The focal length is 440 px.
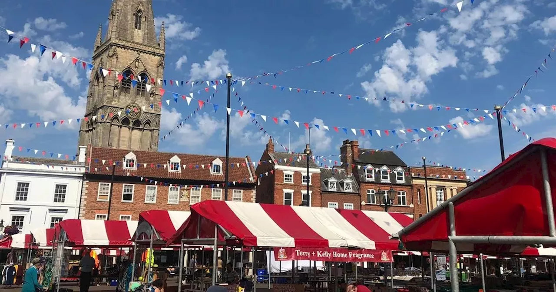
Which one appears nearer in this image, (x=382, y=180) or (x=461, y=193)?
(x=461, y=193)

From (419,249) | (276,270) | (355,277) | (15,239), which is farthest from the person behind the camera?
(276,270)

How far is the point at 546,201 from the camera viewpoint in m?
4.19

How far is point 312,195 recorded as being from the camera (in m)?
43.5

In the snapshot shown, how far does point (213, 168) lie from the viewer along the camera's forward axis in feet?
142

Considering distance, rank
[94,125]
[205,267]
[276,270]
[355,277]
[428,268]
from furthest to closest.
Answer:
[94,125], [428,268], [276,270], [355,277], [205,267]

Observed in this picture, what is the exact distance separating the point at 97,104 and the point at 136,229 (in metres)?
52.8

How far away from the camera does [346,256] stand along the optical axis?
11711 mm

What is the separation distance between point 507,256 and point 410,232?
6.71 metres

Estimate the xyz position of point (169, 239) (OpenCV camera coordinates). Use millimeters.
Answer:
(-3364, 2894, 13727)

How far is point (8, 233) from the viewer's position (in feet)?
109

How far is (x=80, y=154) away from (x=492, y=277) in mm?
37522

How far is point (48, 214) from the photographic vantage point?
122ft

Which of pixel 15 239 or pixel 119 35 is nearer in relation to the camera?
pixel 15 239

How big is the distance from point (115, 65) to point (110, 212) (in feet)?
104

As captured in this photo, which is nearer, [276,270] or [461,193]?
[461,193]

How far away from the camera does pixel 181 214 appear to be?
16156 mm

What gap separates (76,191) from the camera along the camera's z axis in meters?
38.4

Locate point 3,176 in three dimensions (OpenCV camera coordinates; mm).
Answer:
(-22683, 2492, 36656)

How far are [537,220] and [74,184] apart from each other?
1568 inches

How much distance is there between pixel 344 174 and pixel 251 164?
32.9 feet

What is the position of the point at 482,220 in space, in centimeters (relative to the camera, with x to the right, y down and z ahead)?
(219, 79, 476)

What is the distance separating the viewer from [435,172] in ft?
156
